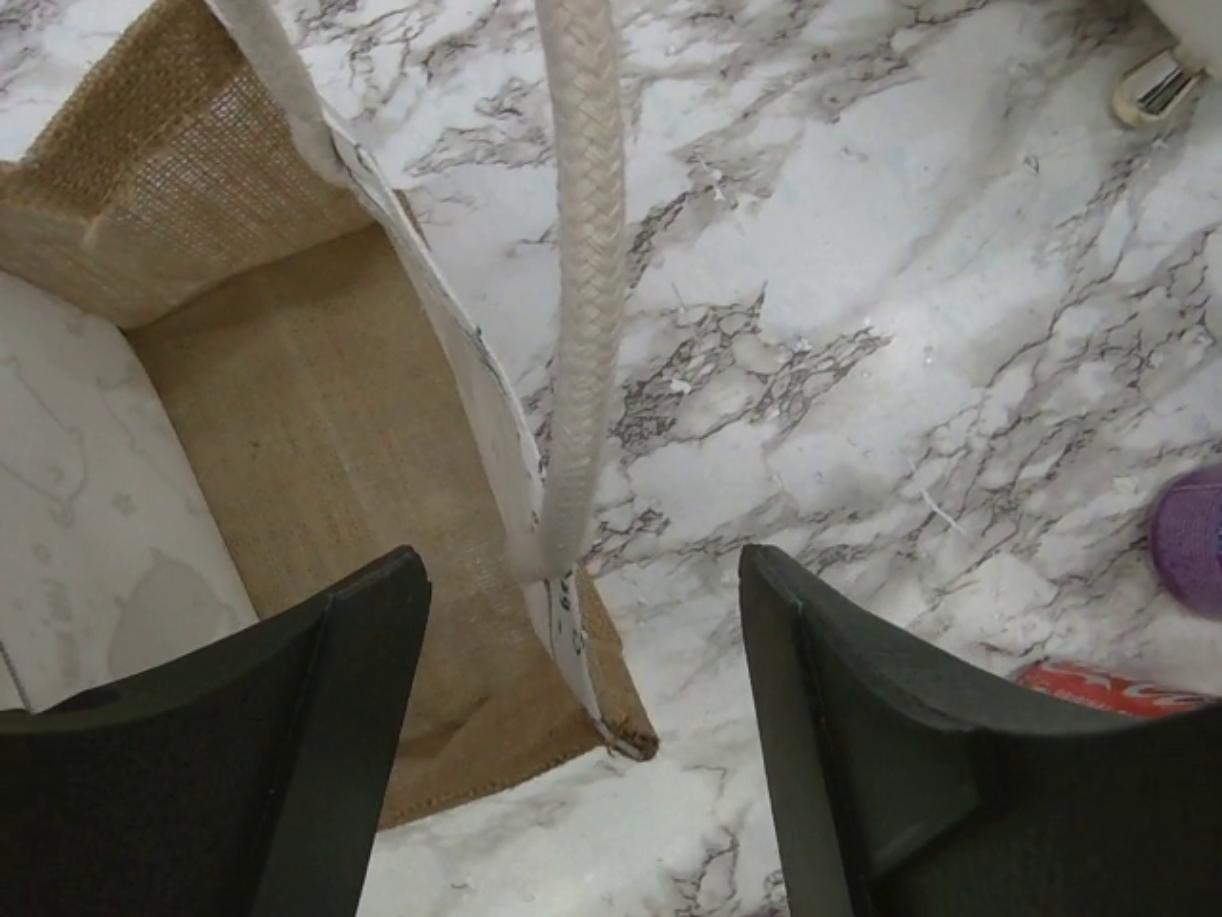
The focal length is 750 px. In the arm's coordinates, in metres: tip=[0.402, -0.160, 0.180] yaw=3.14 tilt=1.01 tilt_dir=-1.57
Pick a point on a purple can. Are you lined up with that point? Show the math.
Purple can: at (1186, 520)
Spot straight below the gripper: (584, 562)
Offset right in the image ≈ 0.227 m
Offset up in the image ≈ 0.014 m
Image right, in the arm's axes = (cos(yaw), sin(yaw)) = (cos(3.14), sin(3.14)) = (-1.000, 0.002)
Image up, in the arm's axes = (-sin(yaw), cos(yaw)) = (-0.002, -1.000)
Move = offset right × image right + offset up × image up = 0.227 × (-1.000, 0.002) + 0.014 × (-0.002, -1.000) = (-0.227, -0.014) m
New position = tip + move = (0.402, -0.160) + (-0.227, -0.014) = (0.175, -0.174) m
Distance to move = √((-0.227)² + (-0.014)²) = 0.227 m
Lined up (within 0.02 m)? 0.227 ≥ 0.02, so no
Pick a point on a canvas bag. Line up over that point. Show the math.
Canvas bag: at (193, 201)
Spot straight below the gripper: (584, 562)
Offset right in the image ≈ -0.117 m
Offset up in the image ≈ 0.107 m
Image right, in the arm's axes = (cos(yaw), sin(yaw)) = (cos(3.14), sin(3.14)) = (-1.000, 0.002)
Image up, in the arm's axes = (-sin(yaw), cos(yaw)) = (-0.002, -1.000)
Move = offset right × image right + offset up × image up = -0.117 × (-1.000, 0.002) + 0.107 × (-0.002, -1.000) = (0.117, -0.107) m
New position = tip + move = (0.402, -0.160) + (0.117, -0.107) = (0.519, -0.267) m
Distance to move = √(0.117² + (-0.107)²) = 0.159 m
Lined up before the move (within 0.02 m)? 0.159 ≥ 0.02, so no
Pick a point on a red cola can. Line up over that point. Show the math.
Red cola can: at (1079, 682)
Spot straight below the gripper: (584, 562)
Offset right in the image ≈ 0.171 m
Offset up in the image ≈ -0.043 m
Image right, in the arm's axes = (cos(yaw), sin(yaw)) = (cos(3.14), sin(3.14)) = (-1.000, 0.002)
Image up, in the arm's axes = (-sin(yaw), cos(yaw)) = (-0.002, -1.000)
Move = offset right × image right + offset up × image up = 0.171 × (-1.000, 0.002) + (-0.043) × (-0.002, -1.000) = (-0.171, 0.043) m
New position = tip + move = (0.402, -0.160) + (-0.171, 0.043) = (0.231, -0.117) m
Distance to move = √((-0.171)² + 0.043²) = 0.176 m
Lined up before the move (within 0.02 m)? 0.176 ≥ 0.02, so no
